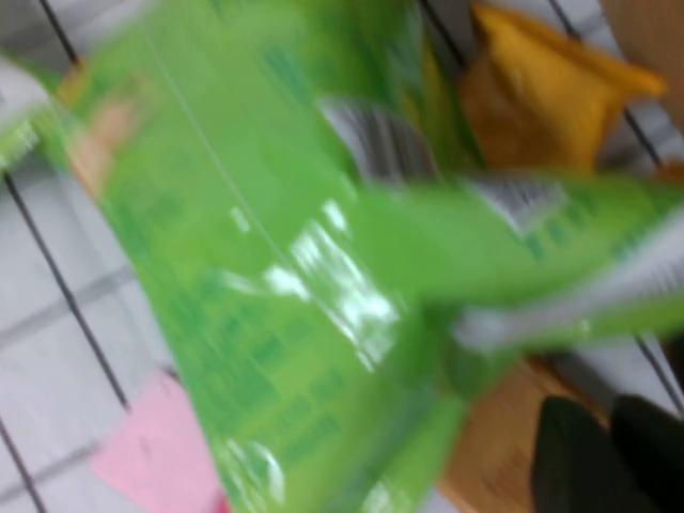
How far into the scene is the spot at pixel (504, 159), counting from the camera?
0.217 m
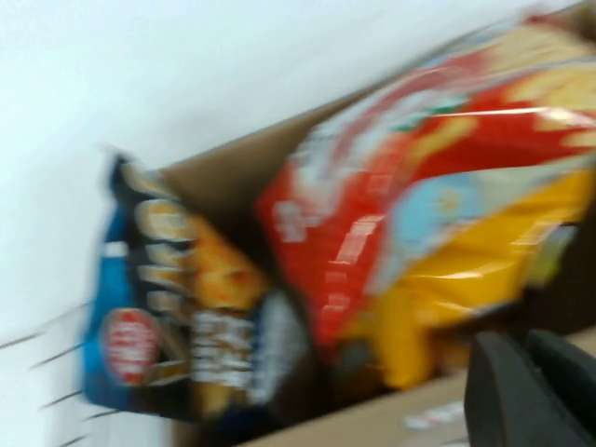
How far into the scene is the spot at pixel (204, 368), counting from the camera?
0.324 m
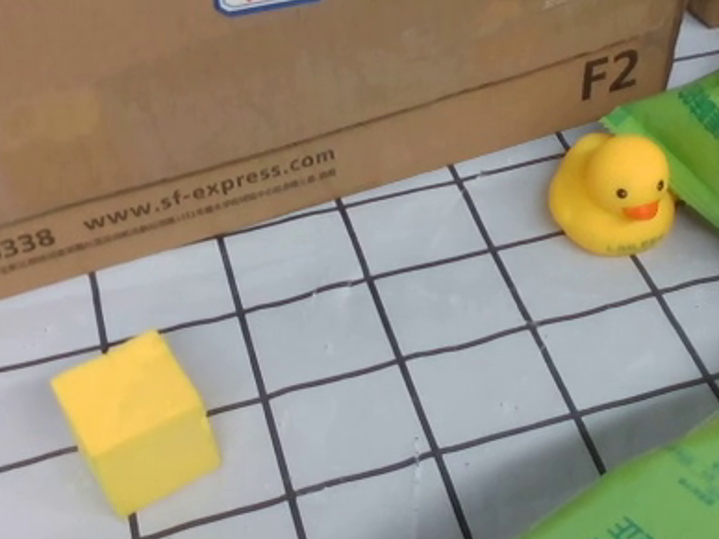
How far into the scene is the spot at pixel (36, 176), counting from the camera?
0.377 m
